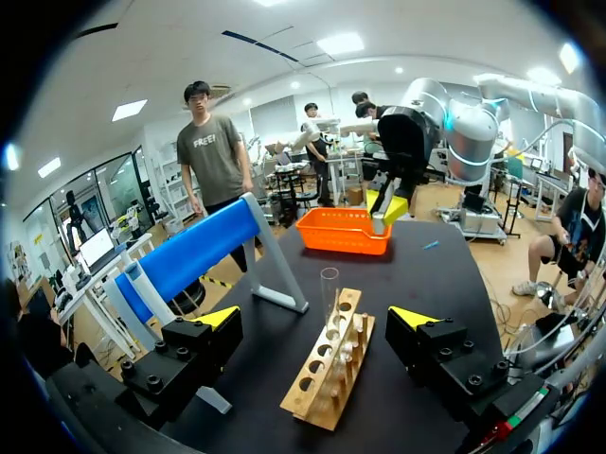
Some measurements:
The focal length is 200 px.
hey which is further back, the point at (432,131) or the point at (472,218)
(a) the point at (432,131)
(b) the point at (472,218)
(b) the point at (472,218)
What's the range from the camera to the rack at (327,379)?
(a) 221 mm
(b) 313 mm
(a) 221 mm
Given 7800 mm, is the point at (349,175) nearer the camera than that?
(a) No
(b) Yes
(b) Yes
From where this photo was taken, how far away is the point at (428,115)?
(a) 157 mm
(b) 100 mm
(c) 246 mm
(c) 246 mm
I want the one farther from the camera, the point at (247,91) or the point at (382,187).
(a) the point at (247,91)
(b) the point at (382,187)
(a) the point at (247,91)
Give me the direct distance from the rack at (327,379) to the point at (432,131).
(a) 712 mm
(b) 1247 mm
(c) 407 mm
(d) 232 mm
(c) 407 mm
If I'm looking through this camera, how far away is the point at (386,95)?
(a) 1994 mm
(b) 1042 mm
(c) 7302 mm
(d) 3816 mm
(d) 3816 mm
